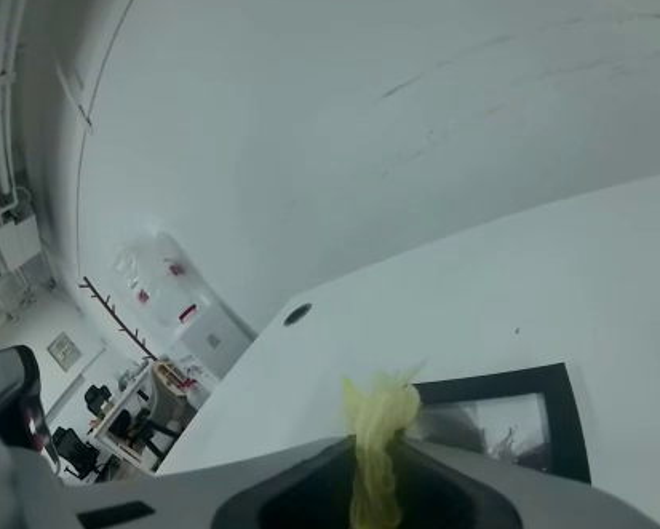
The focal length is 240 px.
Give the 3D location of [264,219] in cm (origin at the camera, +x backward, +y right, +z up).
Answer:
(-87.9, -23.3, 16.1)

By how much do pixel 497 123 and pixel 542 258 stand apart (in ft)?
1.418

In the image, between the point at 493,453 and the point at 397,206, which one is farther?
the point at 397,206

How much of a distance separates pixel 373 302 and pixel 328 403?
0.536 feet

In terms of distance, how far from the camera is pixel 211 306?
126.2cm

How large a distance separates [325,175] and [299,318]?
0.437 metres

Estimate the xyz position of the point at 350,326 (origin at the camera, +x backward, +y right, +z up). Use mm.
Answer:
(-316, 27, -83)

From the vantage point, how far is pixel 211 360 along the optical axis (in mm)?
1137

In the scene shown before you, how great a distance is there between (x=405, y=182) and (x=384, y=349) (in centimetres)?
50.8

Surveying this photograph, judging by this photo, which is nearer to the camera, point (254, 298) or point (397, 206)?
point (397, 206)

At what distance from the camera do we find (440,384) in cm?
13.7

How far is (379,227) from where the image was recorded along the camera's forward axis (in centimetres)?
70.1

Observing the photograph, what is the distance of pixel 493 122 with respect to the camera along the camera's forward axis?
44.7 centimetres

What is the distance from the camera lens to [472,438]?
93 millimetres

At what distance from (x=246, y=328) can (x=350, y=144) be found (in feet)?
3.480

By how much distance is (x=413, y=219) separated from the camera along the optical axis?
644 millimetres

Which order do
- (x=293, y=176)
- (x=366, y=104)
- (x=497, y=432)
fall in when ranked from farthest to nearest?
(x=293, y=176) > (x=366, y=104) > (x=497, y=432)

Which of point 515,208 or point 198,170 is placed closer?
point 515,208

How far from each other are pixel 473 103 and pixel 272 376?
26.71 inches

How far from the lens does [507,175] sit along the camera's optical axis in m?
0.478

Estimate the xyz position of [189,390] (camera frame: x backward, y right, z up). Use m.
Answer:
(-1.775, -1.232, -0.993)

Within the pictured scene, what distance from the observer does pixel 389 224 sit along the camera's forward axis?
0.684 meters

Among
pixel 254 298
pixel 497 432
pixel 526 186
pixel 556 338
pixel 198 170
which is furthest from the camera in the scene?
pixel 254 298
